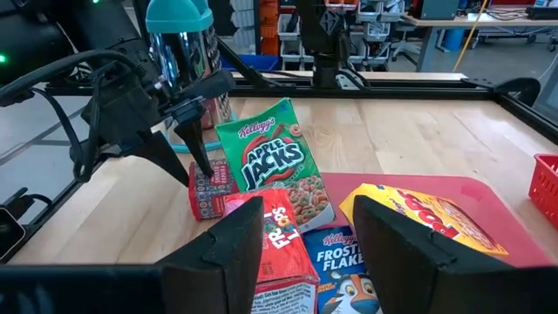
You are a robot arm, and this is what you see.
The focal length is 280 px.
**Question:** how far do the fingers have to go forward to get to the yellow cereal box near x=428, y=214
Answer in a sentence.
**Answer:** The axial distance from the jaws to the yellow cereal box near x=428, y=214 is 0.111 meters.

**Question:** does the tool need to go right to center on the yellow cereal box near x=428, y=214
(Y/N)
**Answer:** Y

